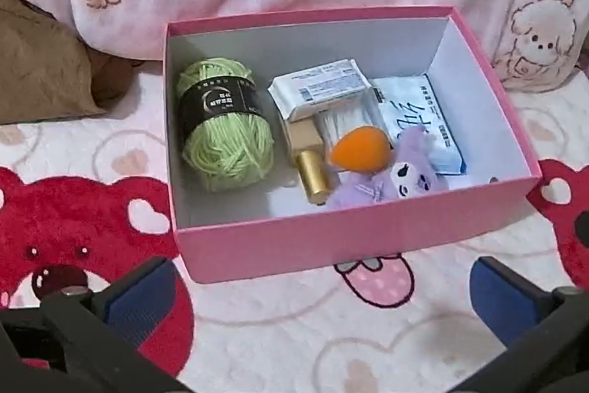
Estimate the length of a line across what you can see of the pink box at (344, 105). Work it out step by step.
Real span: about 22.8 cm
Edges: (333, 11), (364, 258)
Span in pixels = sqrt((364 - 333)^2 + (258 - 11)^2) = 249 px
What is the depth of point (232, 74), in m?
0.435
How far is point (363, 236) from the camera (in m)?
0.374
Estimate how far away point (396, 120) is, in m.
0.490
